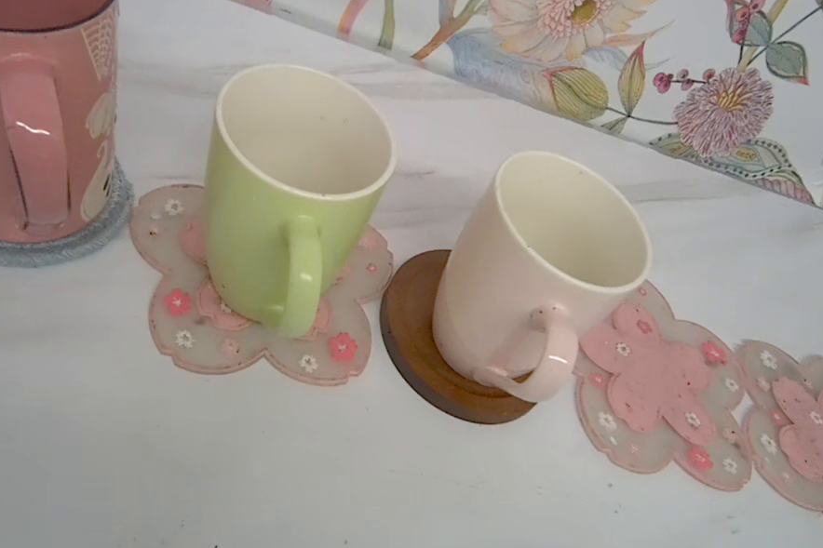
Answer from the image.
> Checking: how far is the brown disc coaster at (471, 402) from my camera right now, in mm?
342 mm
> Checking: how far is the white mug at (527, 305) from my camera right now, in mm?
282 mm
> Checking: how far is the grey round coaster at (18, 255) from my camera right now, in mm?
314 mm
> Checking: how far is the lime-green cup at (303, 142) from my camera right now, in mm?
316 mm
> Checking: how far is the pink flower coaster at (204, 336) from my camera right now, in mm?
325 mm
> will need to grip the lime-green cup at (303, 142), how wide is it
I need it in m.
0.072 m
